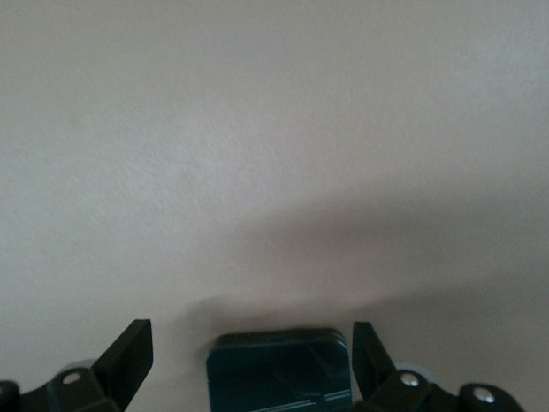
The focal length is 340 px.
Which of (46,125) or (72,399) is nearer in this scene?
(72,399)

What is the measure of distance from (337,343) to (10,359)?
187 mm

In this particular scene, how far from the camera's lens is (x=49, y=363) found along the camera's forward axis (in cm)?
19.6

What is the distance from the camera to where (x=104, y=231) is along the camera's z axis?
19.2 centimetres

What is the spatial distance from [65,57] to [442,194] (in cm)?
22.0

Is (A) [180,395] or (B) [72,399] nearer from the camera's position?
(B) [72,399]

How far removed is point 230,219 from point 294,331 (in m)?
0.070

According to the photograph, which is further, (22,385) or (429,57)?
(22,385)

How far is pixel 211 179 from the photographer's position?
18.7 cm

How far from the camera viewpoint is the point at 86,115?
7.53 inches

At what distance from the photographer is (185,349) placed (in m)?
0.190

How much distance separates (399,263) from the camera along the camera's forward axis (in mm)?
180

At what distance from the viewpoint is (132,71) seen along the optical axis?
0.189 meters

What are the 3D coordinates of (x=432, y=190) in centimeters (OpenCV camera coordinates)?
(8.3, -0.8, 17.8)

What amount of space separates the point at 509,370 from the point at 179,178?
203mm

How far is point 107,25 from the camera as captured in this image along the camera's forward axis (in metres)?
0.189

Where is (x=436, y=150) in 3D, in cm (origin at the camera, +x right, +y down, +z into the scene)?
(8.5, -2.9, 17.7)
